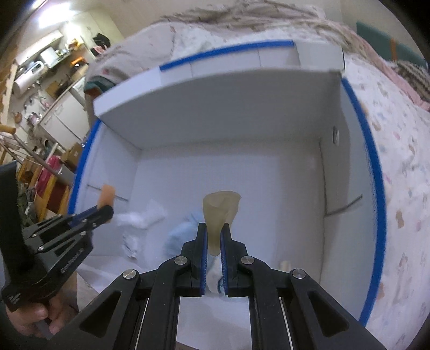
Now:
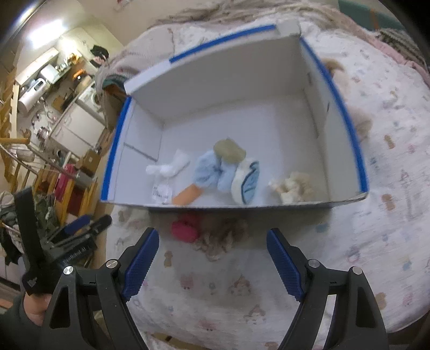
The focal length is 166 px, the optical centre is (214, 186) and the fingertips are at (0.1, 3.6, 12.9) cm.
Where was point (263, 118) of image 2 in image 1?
[263, 175]
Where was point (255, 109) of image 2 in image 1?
[255, 160]
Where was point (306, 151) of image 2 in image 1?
[308, 233]
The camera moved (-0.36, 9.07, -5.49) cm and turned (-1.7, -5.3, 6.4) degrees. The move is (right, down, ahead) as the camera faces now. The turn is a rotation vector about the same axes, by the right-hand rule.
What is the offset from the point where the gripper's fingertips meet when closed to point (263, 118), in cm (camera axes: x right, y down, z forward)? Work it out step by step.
In image 1: (263, 175)
Lens distortion: too large to triangulate
Estimated depth ~ 26.3 cm
Right of the camera ~ 8.6 cm
Down from the camera ~ -12.0 cm
Offset = (right, down, depth) - fingertips = (8.6, -12.0, 26.3) - (0.1, 3.6, 12.9) = (8.5, -15.6, 13.4) cm
Between the fingers? no
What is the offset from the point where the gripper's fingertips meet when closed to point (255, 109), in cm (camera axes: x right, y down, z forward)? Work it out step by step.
In image 1: (255, 160)
Lens distortion: too large to triangulate
Estimated depth ~ 27.4 cm
Right of the camera ~ 7.6 cm
Down from the camera ~ -14.1 cm
Offset = (right, down, depth) - fingertips = (7.6, -14.1, 27.4) - (0.1, 3.6, 12.9) = (7.5, -17.7, 14.5) cm
Between the fingers? no
